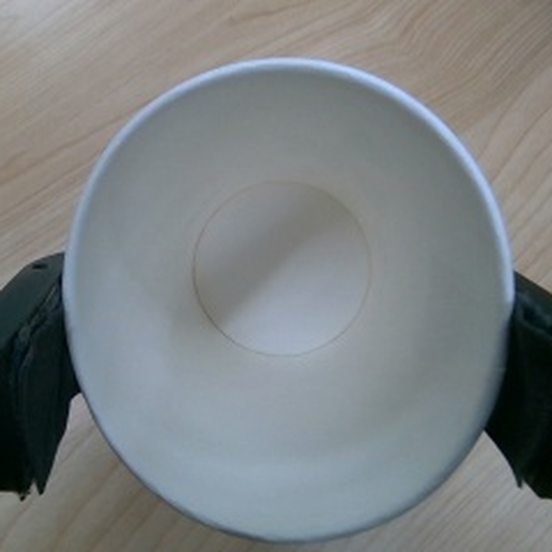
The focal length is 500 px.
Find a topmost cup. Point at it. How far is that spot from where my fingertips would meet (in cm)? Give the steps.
Where the fingertips would meet: at (253, 285), depth ≈ 11.2 cm
Topmost cup: at (288, 277), depth ≈ 11.5 cm
Forward = object depth - fingertip depth = 11.5 - 11.2 = 0.3 cm
Right of the fingertips ≈ 0.8 cm
Down from the fingertips ≈ -0.2 cm
Distance = √(forward² + right² + down²) = √(0.3² + 0.8² + (-0.2)²) = 0.9 cm
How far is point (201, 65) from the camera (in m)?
0.196
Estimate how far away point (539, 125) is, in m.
0.193
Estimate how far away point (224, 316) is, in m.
0.120
